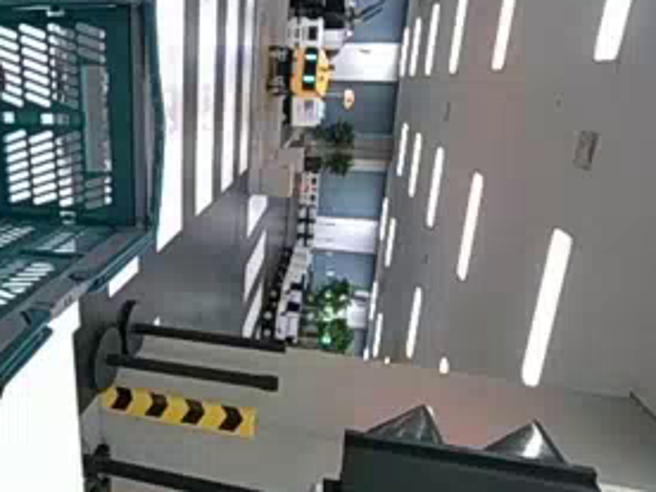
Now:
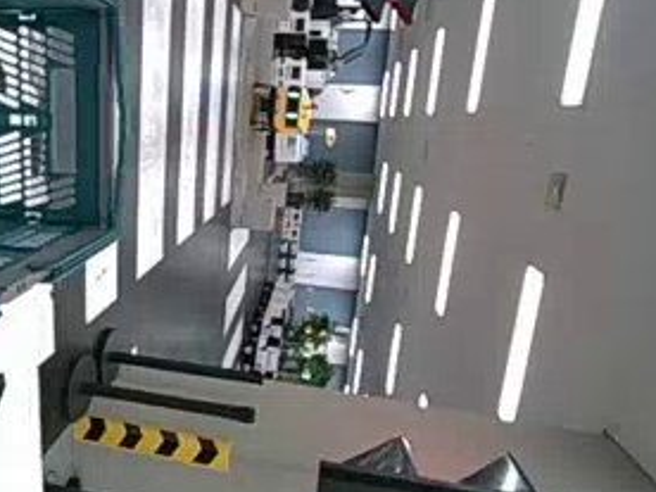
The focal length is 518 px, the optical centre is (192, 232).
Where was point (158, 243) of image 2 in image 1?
[177, 214]
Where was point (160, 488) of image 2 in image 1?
[186, 454]
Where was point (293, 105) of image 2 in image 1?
[310, 68]
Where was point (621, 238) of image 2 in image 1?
[655, 200]
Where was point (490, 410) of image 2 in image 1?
[513, 374]
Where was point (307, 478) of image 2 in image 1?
[332, 446]
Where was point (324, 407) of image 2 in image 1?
[346, 374]
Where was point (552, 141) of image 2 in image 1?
[583, 99]
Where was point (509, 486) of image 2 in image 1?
[534, 451]
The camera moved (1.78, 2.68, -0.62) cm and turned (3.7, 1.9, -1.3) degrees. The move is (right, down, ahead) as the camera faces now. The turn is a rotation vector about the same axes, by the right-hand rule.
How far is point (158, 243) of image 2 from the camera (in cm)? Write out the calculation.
Same point in image 1: (177, 214)
Lens distortion: small
Corrected for the turn = (177, 214) rotated by (-3.7, -1.9, 1.3) degrees = (160, 247)
Disparity in y = 247 - 243 = 4 px, too small to triangulate
Estimated depth: about 368.3 cm
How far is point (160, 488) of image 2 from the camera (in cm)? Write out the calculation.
Same point in image 1: (186, 454)
Lens distortion: small
Corrected for the turn = (186, 454) rotated by (-3.7, -1.9, 1.3) degrees = (163, 495)
Disparity in y = 495 - 488 = 7 px, too small to triangulate
Estimated depth: about 253.2 cm
